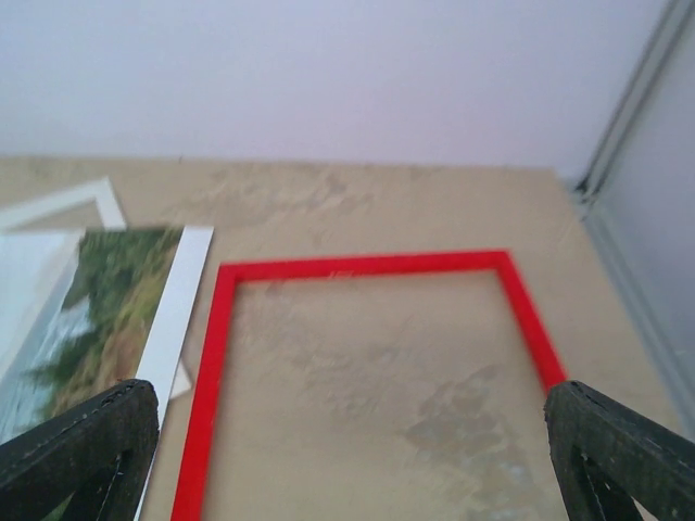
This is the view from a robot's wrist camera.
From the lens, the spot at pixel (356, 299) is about 47 cm away.
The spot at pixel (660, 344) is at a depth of 45 cm.
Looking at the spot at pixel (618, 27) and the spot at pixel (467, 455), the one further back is the spot at pixel (618, 27).
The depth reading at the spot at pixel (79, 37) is 54 cm.
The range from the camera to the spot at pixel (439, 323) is 45 cm.
